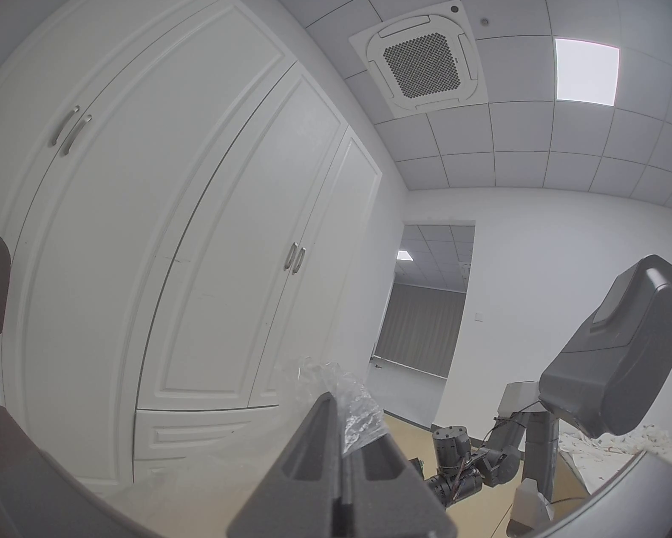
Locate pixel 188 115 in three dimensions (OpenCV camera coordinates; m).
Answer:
(-0.408, -0.433, 0.474)

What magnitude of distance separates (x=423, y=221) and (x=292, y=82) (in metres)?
2.511

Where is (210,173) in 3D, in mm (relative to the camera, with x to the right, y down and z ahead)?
(-359, -278, 558)

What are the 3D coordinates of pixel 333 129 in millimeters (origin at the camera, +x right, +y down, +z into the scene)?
(-12, -648, 927)

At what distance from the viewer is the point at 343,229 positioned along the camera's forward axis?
41.49 inches

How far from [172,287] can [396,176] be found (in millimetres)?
2834

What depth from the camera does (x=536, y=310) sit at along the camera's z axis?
1660mm

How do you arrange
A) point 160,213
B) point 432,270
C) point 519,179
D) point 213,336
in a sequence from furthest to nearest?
point 432,270
point 519,179
point 213,336
point 160,213

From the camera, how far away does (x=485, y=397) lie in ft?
5.484

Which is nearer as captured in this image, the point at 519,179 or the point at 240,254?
the point at 240,254

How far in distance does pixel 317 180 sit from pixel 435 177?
2.328m

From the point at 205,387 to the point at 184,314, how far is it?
0.827 ft

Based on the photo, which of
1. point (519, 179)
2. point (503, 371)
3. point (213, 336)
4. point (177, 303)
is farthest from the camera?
point (519, 179)

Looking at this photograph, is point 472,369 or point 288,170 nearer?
point 288,170

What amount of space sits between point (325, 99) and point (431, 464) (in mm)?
2344

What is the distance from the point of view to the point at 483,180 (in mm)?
2272

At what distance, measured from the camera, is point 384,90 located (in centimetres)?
166.9

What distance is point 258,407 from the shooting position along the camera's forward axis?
29.31 inches

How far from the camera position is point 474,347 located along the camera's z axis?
1.926 m

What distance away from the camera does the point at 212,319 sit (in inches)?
23.75

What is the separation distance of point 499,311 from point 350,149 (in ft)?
6.805

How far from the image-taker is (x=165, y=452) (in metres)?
0.439

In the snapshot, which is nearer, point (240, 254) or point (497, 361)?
point (240, 254)
